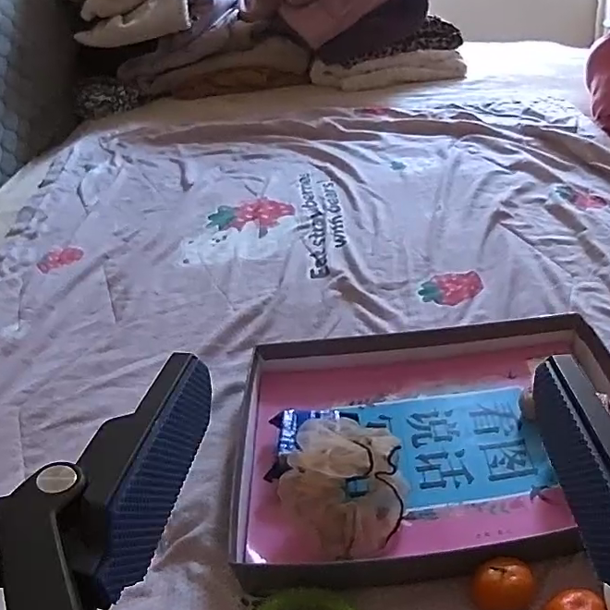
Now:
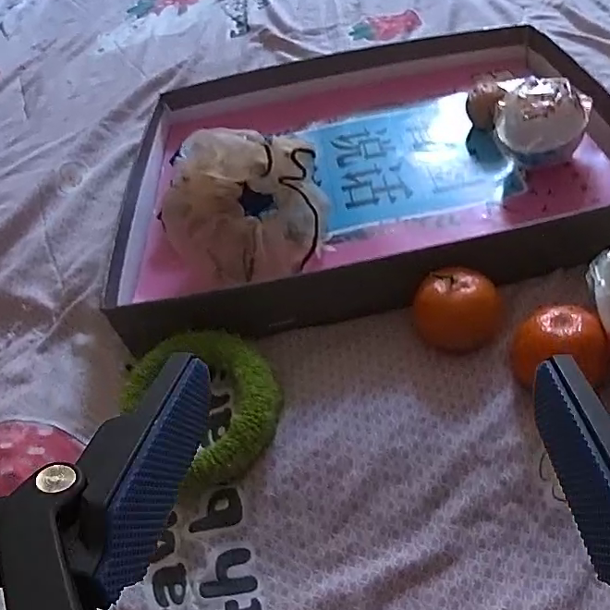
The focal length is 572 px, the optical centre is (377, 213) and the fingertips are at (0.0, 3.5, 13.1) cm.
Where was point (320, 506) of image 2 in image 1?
out of view
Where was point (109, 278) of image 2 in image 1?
[231, 534]
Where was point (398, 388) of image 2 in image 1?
out of view
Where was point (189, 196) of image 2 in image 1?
[304, 486]
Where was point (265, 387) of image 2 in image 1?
out of view
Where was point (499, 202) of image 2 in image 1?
[540, 493]
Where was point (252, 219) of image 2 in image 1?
[352, 503]
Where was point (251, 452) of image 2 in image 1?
out of view
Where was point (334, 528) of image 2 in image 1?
out of view
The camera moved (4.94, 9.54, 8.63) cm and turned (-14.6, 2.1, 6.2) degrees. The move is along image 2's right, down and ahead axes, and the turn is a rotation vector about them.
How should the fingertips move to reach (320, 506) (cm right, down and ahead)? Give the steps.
Match in image 1: out of view, so can't triangulate
Estimated depth: about 20.0 cm
Right of the camera: about -2.2 cm
Down from the camera: about 11.3 cm
From the fingertips = (right, down, depth) - fingertips = (-2.2, 11.3, 20.0) - (0.0, 3.5, 13.1) = (-2.2, 7.8, 6.9) cm
Would the fingertips close on that exact spot? no
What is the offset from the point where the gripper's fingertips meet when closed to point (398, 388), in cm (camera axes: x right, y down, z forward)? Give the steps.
Match in image 1: out of view, so can't triangulate
Estimated depth: about 23.5 cm
Right of the camera: about 0.9 cm
Down from the camera: about 7.4 cm
From the fingertips = (right, down, depth) - fingertips = (0.9, 7.4, 23.5) - (0.0, 3.5, 13.1) = (0.9, 3.9, 10.4) cm
Would the fingertips close on that exact spot? no
